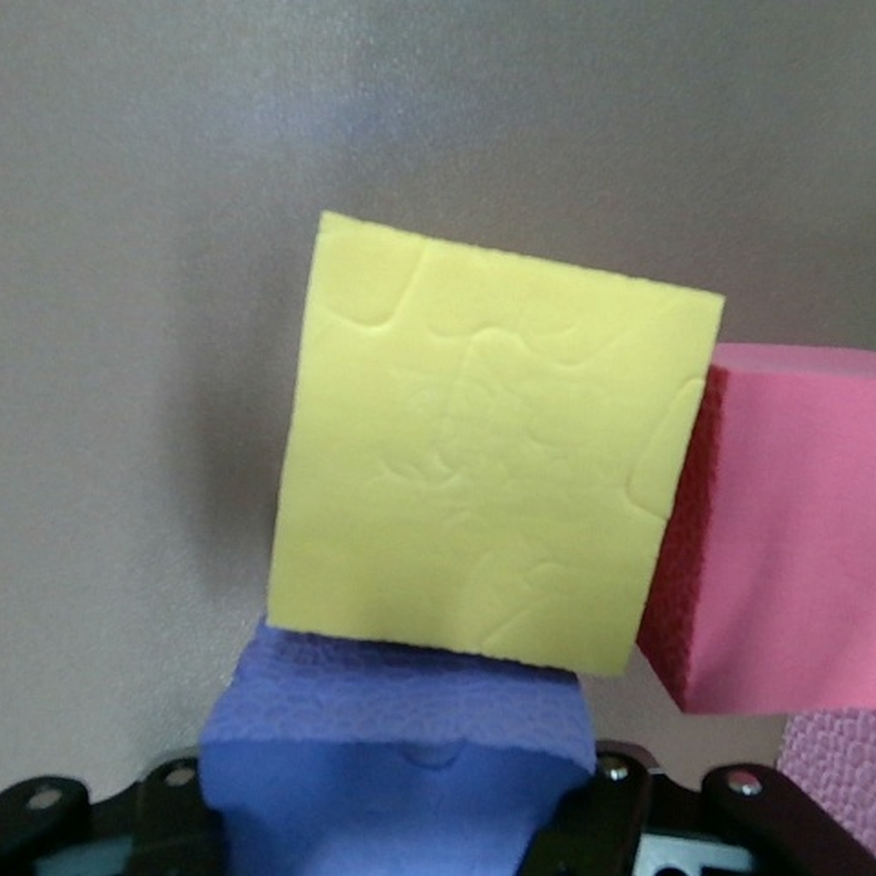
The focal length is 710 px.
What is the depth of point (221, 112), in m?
0.147
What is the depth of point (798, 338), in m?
0.168
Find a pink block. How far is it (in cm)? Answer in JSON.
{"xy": [845, 564], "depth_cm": 11.4}
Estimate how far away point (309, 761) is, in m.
0.102
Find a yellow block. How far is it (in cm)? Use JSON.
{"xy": [497, 402], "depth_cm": 9.9}
